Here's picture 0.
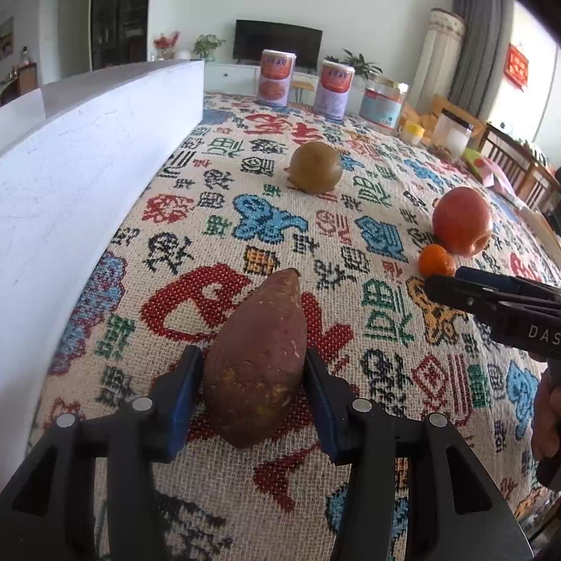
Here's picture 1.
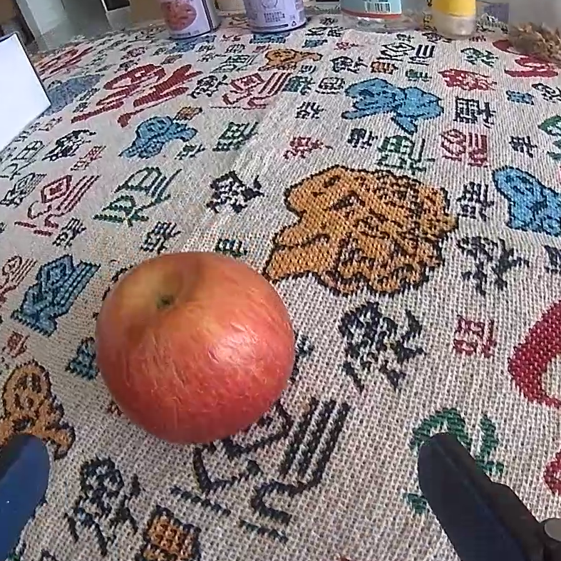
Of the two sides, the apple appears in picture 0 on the right.
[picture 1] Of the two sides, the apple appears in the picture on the left.
